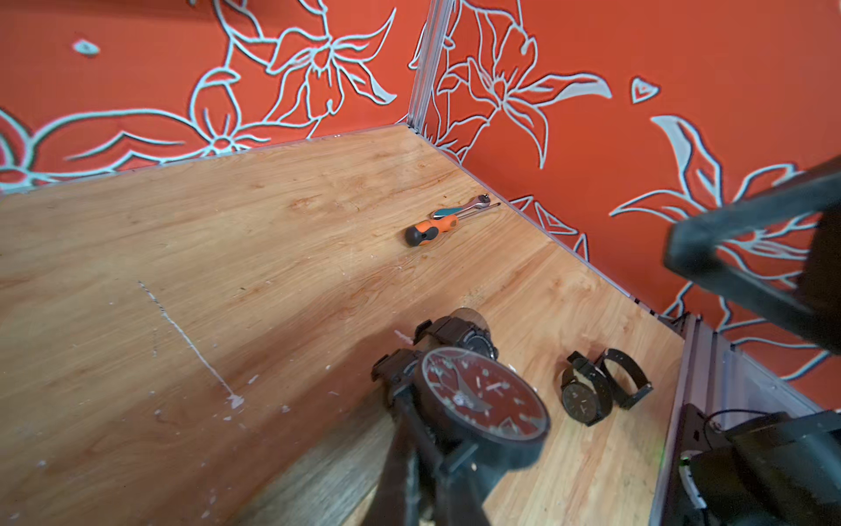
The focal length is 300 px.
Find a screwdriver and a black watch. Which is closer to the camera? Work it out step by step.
Screwdriver: pixel (427, 229), depth ≈ 45.4 cm
Black watch: pixel (588, 404), depth ≈ 33.2 cm
Comparison: 33.2 < 45.4
Closer: black watch
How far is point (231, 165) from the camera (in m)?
0.474
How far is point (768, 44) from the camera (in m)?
0.394
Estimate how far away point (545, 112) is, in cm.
60.4
